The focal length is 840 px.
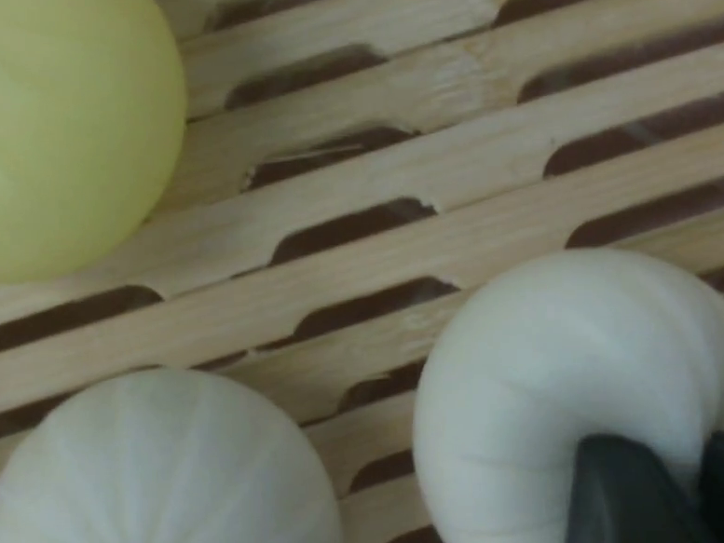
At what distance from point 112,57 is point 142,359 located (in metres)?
0.046

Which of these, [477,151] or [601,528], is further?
[477,151]

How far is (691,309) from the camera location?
0.352ft

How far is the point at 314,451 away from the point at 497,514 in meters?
0.034

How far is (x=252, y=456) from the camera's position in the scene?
0.104 meters

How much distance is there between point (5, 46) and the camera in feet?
0.324

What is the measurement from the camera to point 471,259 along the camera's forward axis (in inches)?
5.30

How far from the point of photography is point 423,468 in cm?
11.1

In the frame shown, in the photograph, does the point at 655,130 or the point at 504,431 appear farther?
the point at 655,130

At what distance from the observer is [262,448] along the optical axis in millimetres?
106

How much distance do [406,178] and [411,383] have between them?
3.3cm

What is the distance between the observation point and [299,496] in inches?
4.22

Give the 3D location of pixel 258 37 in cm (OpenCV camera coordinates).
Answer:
(-1.7, -3.7, 13.5)

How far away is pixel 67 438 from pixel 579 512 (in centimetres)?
6.3

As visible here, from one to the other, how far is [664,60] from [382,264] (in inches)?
2.24

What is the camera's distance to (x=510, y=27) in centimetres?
13.9

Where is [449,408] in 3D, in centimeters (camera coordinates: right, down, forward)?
(1.1, 1.7, 10.7)

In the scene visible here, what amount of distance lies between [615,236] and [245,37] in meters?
0.067

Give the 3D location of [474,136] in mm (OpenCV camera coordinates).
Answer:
(18, -22, 137)

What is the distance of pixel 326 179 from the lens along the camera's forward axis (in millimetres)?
135

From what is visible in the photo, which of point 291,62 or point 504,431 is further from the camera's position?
point 291,62
